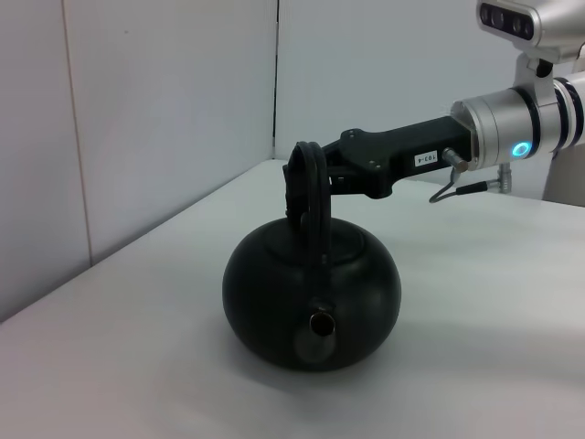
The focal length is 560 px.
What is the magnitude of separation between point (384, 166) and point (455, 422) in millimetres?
182

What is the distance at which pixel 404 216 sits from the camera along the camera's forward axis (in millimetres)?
693

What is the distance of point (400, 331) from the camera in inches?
18.28

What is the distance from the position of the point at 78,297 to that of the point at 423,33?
54.5 centimetres

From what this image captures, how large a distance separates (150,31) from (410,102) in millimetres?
382

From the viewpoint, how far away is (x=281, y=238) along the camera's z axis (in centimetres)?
40.7

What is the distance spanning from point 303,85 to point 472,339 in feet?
1.636

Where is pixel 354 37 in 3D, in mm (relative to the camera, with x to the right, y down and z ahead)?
(94, -258, 782)

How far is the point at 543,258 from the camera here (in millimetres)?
598

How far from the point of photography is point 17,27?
428mm

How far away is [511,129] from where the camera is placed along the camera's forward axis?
41.1cm

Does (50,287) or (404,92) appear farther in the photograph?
(404,92)

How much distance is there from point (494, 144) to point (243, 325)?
226 millimetres

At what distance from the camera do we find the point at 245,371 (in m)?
0.411

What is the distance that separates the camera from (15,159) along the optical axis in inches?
17.76

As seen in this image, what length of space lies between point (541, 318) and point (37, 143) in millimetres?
456

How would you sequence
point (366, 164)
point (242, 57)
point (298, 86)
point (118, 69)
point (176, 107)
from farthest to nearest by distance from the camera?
1. point (298, 86)
2. point (242, 57)
3. point (176, 107)
4. point (118, 69)
5. point (366, 164)

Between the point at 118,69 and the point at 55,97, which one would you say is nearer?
the point at 55,97

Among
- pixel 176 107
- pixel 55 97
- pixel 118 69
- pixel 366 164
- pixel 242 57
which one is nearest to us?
pixel 366 164

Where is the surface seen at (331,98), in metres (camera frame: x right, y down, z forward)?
(0.066, -0.183, 0.826)

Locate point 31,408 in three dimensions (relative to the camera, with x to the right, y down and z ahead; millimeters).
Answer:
(-168, 123, 371)

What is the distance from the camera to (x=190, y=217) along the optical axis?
26.27 inches

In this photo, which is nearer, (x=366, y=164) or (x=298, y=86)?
(x=366, y=164)
